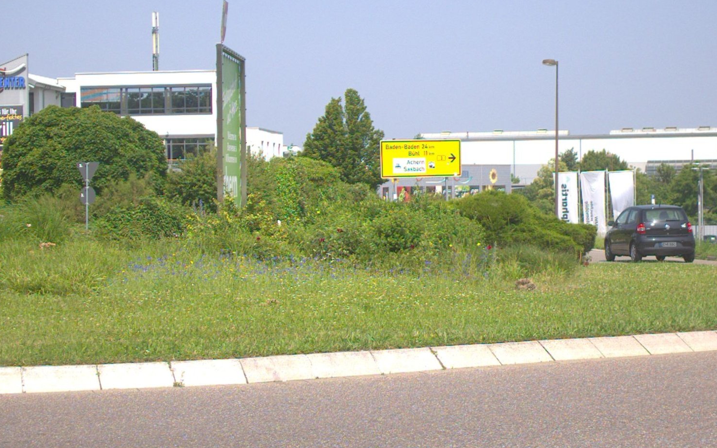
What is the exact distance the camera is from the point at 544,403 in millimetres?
10622

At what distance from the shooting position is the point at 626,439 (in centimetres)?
928

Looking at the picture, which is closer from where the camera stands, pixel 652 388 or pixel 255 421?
pixel 255 421

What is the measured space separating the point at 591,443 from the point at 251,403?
2.45 metres

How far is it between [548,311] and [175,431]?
6497mm

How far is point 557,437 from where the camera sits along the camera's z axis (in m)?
9.43

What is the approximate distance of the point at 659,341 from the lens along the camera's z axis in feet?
44.3

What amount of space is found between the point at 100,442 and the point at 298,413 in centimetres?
150

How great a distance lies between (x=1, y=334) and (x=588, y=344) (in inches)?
182

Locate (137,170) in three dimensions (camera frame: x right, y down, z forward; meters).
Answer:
(-7.90, -1.91, 59.20)

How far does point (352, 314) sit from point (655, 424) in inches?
194

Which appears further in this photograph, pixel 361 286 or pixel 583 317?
pixel 361 286

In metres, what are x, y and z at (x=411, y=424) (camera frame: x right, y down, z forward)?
(0.32, 1.18, 9.81)

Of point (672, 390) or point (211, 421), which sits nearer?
point (211, 421)

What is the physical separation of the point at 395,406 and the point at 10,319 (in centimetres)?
463

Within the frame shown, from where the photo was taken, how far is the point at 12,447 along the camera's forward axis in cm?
895

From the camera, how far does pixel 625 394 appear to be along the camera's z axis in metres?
11.1

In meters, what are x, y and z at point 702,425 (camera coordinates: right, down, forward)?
(2.06, 1.20, 9.92)

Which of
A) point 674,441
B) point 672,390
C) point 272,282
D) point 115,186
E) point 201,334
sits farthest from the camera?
point 115,186

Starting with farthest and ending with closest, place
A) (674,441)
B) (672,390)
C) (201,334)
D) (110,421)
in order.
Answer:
(201,334) → (672,390) → (110,421) → (674,441)

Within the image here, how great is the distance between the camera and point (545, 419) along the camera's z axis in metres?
9.99

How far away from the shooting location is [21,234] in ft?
61.9

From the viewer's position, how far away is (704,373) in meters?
12.3
